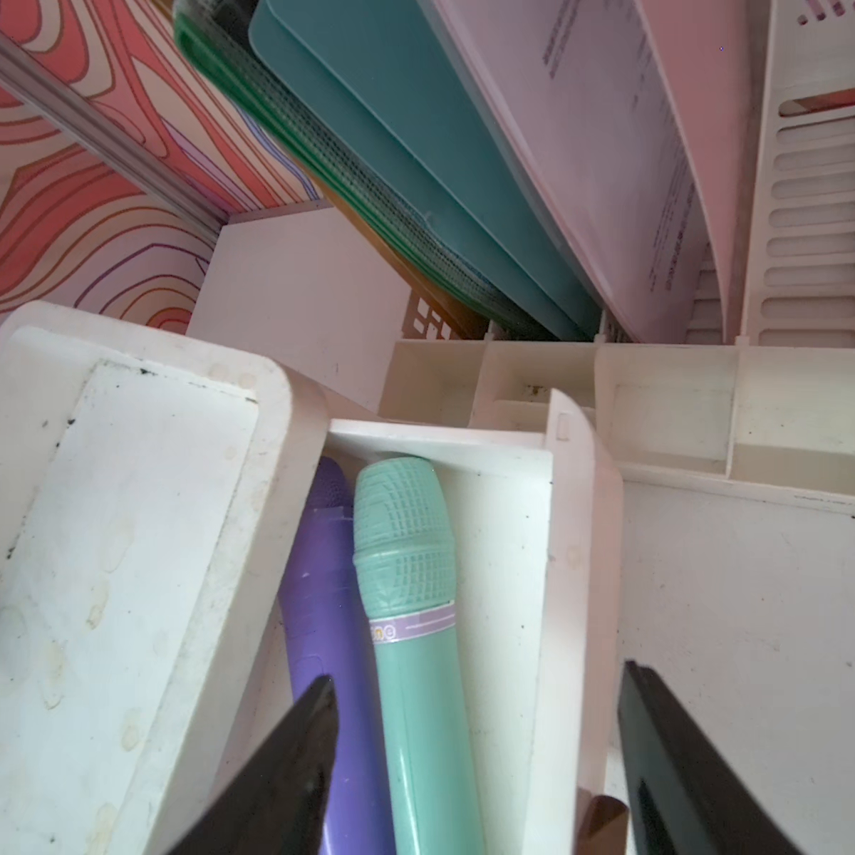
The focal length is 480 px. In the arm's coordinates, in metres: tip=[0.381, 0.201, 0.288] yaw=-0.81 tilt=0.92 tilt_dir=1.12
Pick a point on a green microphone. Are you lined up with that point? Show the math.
Green microphone: at (415, 592)
Where the gripper would land, going straight down: (555, 679)
Gap right in the image ≈ -0.064 m
Gap up in the image ≈ 0.025 m
Image right, in the arm's axes = (cos(yaw), sin(yaw)) = (cos(-0.81), sin(-0.81)) = (0.689, -0.724)
Image up, in the arm's axes = (-sin(yaw), cos(yaw)) = (0.724, 0.689)
Move = gap right × image right + gap up × image up = -0.064 × (0.689, -0.724) + 0.025 × (0.724, 0.689) = (-0.026, 0.064) m
Goal = tip + move = (0.381, 0.201) + (-0.026, 0.064) = (0.355, 0.265) m
Distance to move = √((-0.026)² + 0.064²) = 0.069 m
Lined up (within 0.02 m)? 0.069 ≥ 0.02, so no
